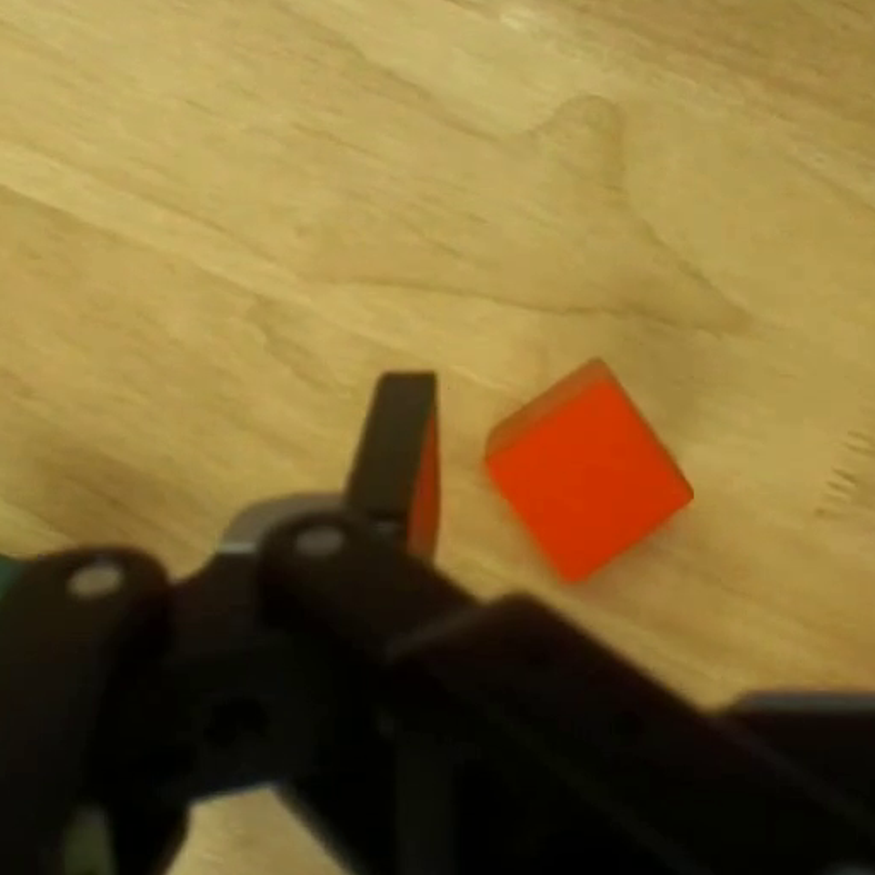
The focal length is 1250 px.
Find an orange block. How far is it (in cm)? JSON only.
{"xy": [587, 474], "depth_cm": 26.1}
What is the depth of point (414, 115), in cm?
28.2
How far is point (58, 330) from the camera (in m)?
0.285
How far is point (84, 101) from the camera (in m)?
0.280
